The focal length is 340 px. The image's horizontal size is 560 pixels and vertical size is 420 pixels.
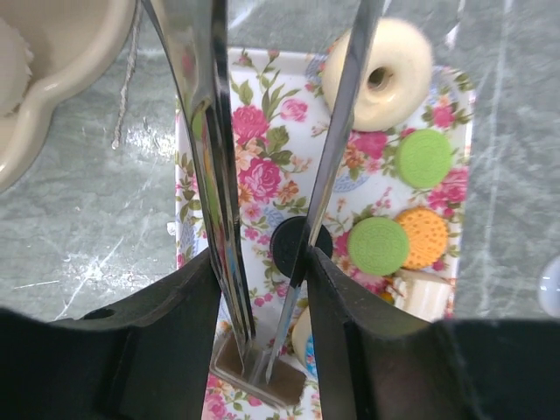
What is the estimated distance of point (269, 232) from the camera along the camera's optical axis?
0.254 m

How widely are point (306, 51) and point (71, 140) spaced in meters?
0.172

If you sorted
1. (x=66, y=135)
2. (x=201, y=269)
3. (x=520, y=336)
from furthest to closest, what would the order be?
(x=66, y=135)
(x=201, y=269)
(x=520, y=336)

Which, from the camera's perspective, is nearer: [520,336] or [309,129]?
[520,336]

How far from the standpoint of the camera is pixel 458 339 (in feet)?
0.107

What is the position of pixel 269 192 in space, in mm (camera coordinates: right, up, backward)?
(-6, 14, -250)

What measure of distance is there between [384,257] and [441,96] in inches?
5.14

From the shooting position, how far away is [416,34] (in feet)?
0.661

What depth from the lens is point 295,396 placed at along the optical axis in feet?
0.781

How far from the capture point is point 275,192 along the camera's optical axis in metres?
0.250

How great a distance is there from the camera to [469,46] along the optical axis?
262mm

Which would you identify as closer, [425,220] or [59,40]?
[59,40]

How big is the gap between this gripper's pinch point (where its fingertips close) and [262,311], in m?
0.127

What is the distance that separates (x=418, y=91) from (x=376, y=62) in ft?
0.113

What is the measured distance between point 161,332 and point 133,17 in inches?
8.84

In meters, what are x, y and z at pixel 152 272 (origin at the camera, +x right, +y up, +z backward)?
(-0.091, -0.044, -0.248)

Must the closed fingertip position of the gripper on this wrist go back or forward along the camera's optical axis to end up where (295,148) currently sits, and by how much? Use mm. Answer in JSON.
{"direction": "forward", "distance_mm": 99}

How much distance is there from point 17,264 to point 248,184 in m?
0.168

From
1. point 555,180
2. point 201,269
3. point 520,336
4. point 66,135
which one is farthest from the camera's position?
point 555,180

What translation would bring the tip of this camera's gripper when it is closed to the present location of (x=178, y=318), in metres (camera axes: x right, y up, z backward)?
(-0.019, -0.009, 0.065)

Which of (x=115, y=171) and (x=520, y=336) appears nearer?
(x=520, y=336)

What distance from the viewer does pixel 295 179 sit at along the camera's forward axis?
251 millimetres

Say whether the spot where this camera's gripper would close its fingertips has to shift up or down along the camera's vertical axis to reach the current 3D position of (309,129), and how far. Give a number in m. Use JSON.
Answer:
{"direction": "up", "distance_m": 0.077}

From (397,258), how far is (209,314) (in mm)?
174

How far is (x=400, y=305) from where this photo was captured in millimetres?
253

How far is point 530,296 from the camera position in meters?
0.306

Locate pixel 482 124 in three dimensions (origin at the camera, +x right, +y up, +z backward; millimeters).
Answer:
(164, 70, -273)
